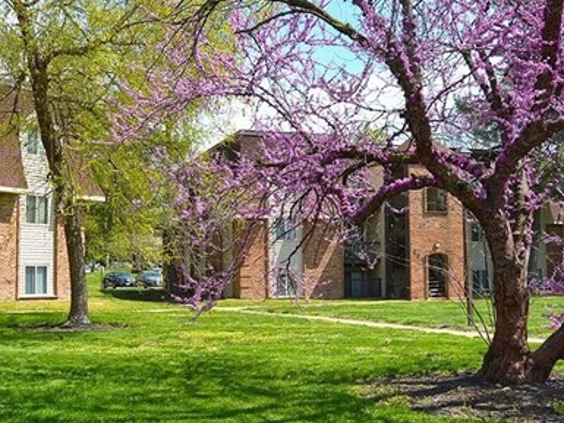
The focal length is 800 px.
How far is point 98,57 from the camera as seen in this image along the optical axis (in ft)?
52.2

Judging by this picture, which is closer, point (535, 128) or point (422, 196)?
point (535, 128)

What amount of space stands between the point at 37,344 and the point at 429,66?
32.5ft

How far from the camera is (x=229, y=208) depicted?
353 inches

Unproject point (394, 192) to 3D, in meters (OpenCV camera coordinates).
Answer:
(1.25, -0.21, 8.77)

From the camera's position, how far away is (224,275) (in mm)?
8387

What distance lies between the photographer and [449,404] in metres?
8.01

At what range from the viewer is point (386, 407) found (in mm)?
7974

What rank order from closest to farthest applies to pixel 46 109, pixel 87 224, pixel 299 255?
1. pixel 46 109
2. pixel 87 224
3. pixel 299 255

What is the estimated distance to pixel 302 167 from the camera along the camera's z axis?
337 inches

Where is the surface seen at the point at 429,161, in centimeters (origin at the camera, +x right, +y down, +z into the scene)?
(159, -53, 851)

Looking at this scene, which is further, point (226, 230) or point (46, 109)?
point (46, 109)

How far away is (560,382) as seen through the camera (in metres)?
9.09

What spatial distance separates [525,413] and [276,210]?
3747 mm

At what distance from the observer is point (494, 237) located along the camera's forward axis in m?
8.74

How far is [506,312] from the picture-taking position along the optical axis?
28.5ft

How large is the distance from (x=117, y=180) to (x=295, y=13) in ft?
33.2

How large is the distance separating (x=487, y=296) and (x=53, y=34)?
33.5ft

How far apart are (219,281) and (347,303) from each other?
23181mm

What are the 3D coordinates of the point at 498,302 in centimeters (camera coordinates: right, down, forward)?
(240, 100, 872)

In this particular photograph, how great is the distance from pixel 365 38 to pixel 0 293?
2464cm

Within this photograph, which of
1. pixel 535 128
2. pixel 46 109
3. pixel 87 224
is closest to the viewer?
pixel 535 128

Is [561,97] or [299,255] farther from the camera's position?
[299,255]
